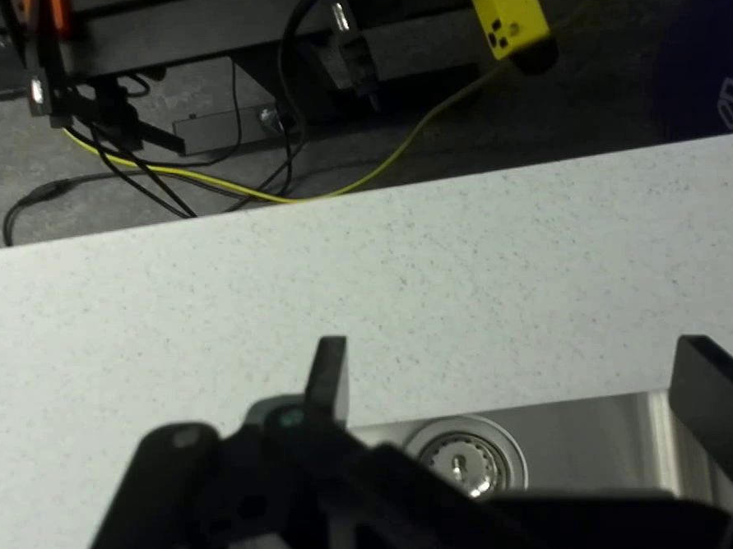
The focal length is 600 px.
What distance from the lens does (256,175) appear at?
137.4 centimetres

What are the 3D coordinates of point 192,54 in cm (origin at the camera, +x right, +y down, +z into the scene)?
(-14.1, -17.8, 49.6)

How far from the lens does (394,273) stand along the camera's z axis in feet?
1.28

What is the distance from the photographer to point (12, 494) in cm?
42.8

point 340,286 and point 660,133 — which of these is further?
point 660,133

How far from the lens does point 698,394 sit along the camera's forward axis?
0.14 meters

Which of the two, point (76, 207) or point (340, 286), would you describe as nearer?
point (340, 286)

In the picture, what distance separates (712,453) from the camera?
0.446 feet

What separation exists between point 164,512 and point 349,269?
0.31 m

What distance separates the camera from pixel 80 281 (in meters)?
0.42

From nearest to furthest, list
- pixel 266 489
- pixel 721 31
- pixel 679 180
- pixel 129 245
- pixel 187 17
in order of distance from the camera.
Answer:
pixel 266 489 < pixel 679 180 < pixel 129 245 < pixel 187 17 < pixel 721 31

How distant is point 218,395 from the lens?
40.5cm

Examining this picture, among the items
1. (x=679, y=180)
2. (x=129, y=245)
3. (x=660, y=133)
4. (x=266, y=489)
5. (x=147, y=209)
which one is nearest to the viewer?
(x=266, y=489)

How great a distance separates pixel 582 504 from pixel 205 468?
0.201ft

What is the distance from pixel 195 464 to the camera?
102 mm

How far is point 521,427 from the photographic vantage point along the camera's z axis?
1.775ft

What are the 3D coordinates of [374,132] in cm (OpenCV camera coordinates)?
(1.9, -31.4, 133.5)

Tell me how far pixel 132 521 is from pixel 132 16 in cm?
50.1

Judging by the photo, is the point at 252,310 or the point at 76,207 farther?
the point at 76,207

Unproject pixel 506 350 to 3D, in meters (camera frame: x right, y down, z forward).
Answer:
(0.089, 0.049, 0.382)

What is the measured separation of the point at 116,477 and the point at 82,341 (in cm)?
9.6

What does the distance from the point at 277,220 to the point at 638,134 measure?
111.7cm

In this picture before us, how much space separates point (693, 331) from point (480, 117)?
3.351 ft
